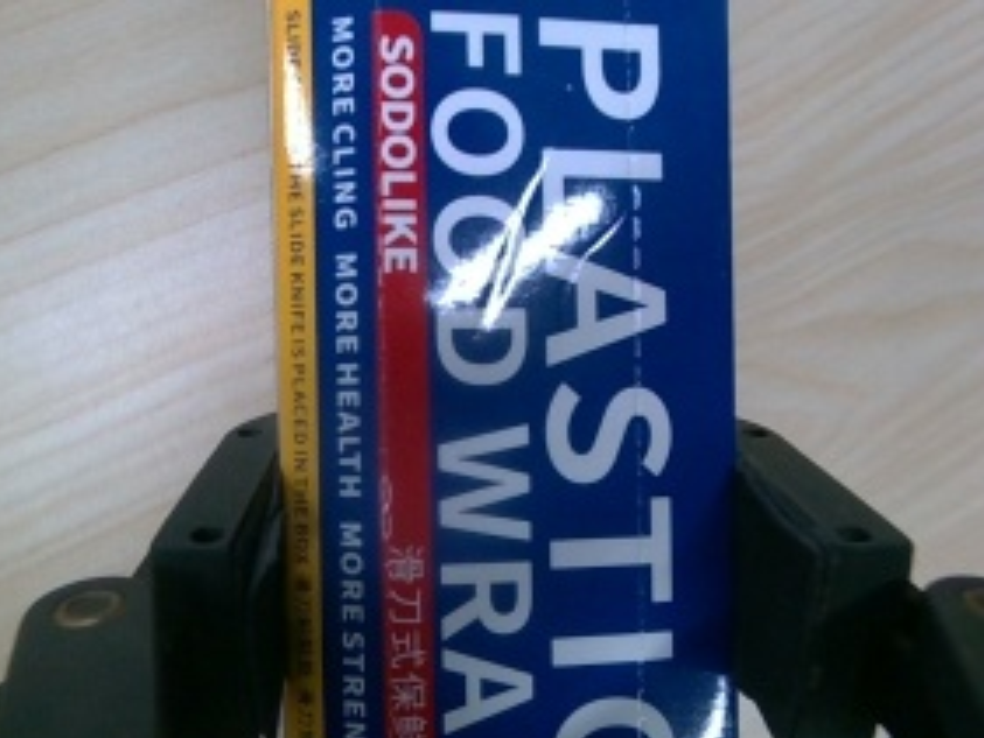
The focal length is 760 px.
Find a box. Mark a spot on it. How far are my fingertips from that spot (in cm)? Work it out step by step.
Where the fingertips would meet: at (485, 470), depth ≈ 11.4 cm
Box: at (506, 348), depth ≈ 8.3 cm
Ahead = object depth − fingertip depth = 8.3 − 11.4 = -3.1 cm
Right of the fingertips ≈ 0.0 cm
Down from the fingertips ≈ -1.5 cm
Distance = √(ahead² + right² + down²) = √((-3.1)² + 0.0² + (-1.5)²) = 3.4 cm
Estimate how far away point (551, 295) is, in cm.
8.4
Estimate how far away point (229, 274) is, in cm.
17.2
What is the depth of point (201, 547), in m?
0.069
